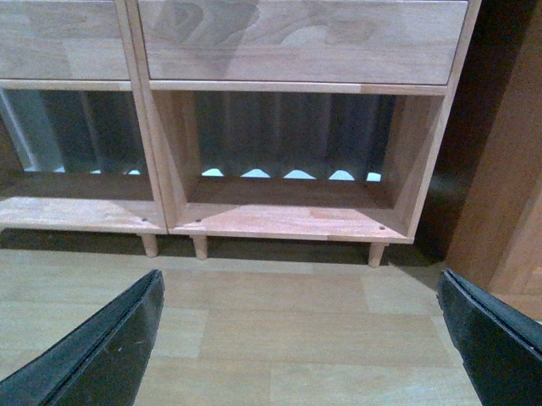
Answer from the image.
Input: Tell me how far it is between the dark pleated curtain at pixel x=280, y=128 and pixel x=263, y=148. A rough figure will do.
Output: approx. 0.07 m
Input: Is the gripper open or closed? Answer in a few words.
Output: It is open
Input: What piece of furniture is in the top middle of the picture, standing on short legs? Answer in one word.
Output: Shelf
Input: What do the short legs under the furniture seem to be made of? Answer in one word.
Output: Wood
